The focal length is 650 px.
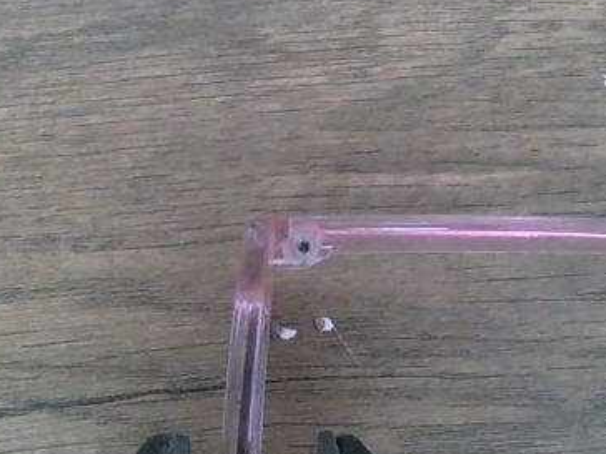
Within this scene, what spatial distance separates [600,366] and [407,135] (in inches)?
2.42

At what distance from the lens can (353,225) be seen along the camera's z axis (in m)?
0.138

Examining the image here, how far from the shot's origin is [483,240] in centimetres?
14.0

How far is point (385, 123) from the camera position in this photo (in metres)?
0.144

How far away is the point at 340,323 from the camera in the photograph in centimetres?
13.4

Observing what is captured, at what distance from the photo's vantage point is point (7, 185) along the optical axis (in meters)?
0.134

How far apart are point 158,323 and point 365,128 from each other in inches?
2.38

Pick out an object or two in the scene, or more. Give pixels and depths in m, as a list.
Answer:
- sunglasses (248, 388): 0.129 m

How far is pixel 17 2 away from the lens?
143 millimetres

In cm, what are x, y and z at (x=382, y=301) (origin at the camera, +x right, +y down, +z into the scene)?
(1.6, 1.5, 13.5)

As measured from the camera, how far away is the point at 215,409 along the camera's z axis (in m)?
0.128

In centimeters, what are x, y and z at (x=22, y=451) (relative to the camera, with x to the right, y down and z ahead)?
(-5.6, 4.5, 12.3)

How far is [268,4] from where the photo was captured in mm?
148

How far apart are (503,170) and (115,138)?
0.274 feet

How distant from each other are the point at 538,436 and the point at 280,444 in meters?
0.051
